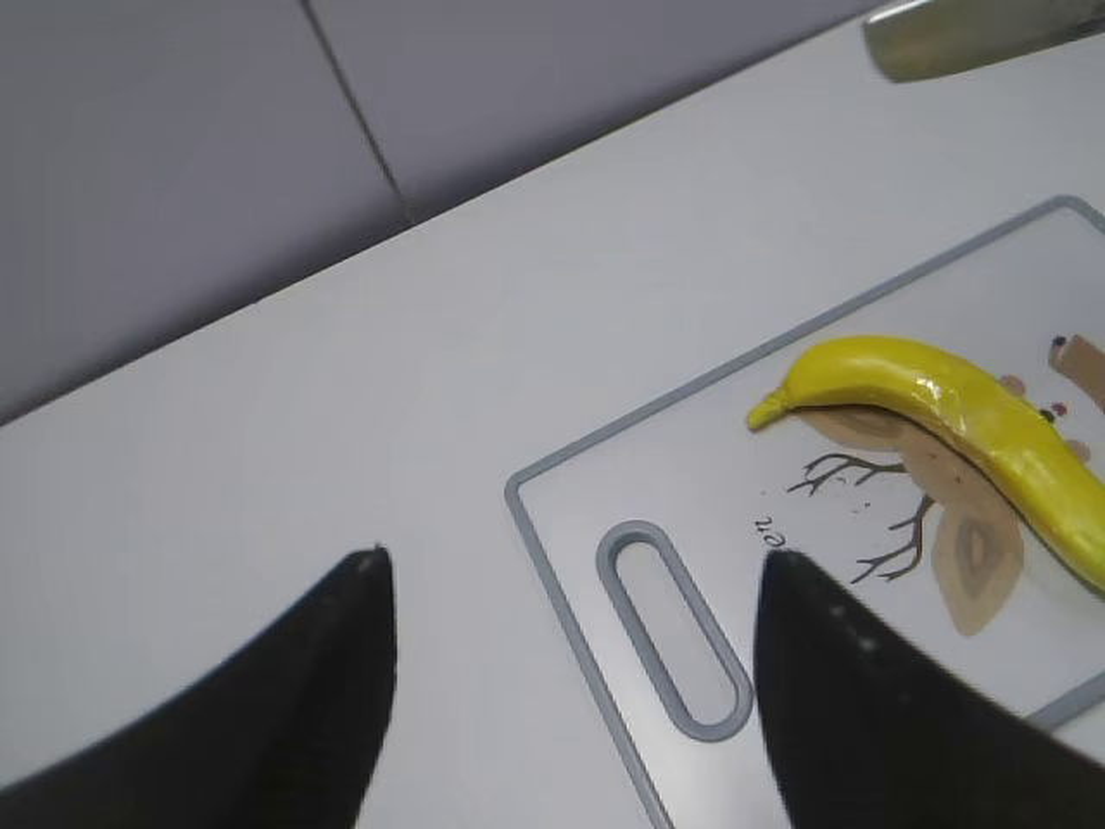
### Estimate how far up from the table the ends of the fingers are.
0.305 m

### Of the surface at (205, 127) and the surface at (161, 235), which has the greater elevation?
the surface at (205, 127)

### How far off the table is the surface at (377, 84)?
0.103 m

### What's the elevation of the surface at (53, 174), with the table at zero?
0.143 m

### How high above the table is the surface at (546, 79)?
0.051 m

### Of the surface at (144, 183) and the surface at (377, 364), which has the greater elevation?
the surface at (144, 183)

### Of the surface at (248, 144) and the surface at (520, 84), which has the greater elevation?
the surface at (248, 144)

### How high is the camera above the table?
0.421 m

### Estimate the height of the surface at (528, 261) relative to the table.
0.000 m

